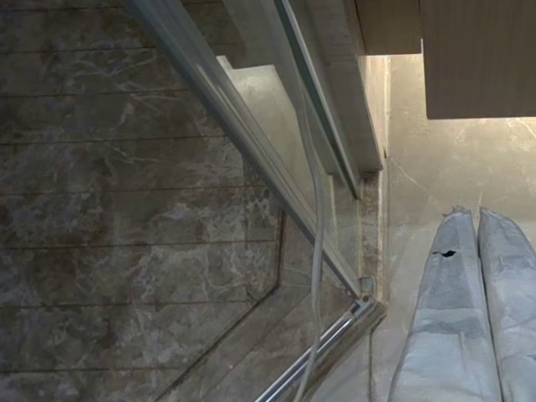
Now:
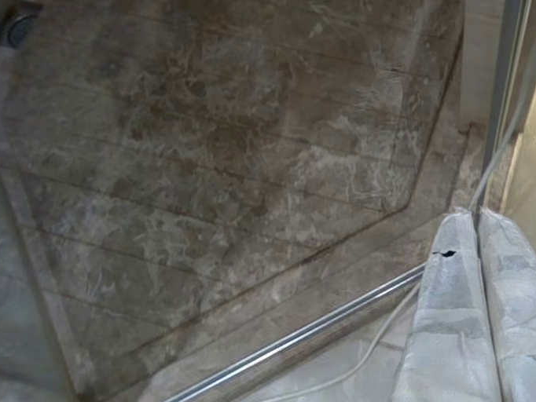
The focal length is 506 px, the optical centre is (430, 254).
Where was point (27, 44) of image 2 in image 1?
out of view
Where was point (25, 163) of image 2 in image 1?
out of view
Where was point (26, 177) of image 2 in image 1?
out of view
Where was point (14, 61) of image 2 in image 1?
out of view
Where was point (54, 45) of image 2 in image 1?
out of view
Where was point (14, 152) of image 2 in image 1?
out of view
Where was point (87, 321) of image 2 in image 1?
out of view
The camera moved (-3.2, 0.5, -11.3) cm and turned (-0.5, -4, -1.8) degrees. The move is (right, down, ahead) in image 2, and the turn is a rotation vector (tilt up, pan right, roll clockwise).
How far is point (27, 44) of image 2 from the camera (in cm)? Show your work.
In image 1: out of view, so can't triangulate
Estimated depth ≈ 93.5 cm
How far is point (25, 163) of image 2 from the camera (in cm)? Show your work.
In image 1: out of view, so can't triangulate
Estimated depth ≈ 85.2 cm
